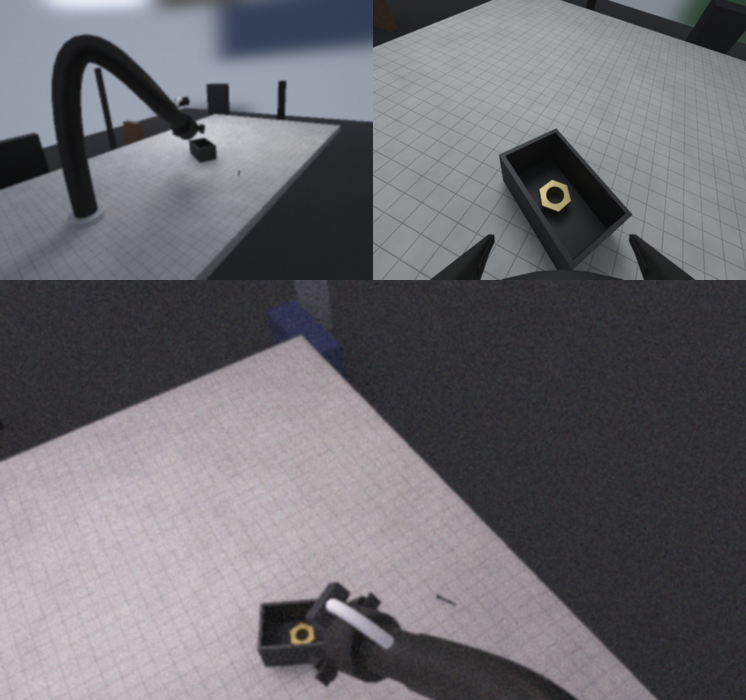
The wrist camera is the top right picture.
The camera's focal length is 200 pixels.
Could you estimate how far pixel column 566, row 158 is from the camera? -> 23.1 cm
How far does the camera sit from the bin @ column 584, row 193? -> 23.0 cm
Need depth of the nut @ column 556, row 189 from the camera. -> 23.2 cm
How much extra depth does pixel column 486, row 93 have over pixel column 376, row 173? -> 10.9 cm
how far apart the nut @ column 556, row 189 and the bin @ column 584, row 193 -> 3.2 cm
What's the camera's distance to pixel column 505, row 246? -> 19.9 cm
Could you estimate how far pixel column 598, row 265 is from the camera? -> 20.1 cm
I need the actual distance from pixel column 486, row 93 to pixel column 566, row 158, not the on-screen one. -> 19.5 cm
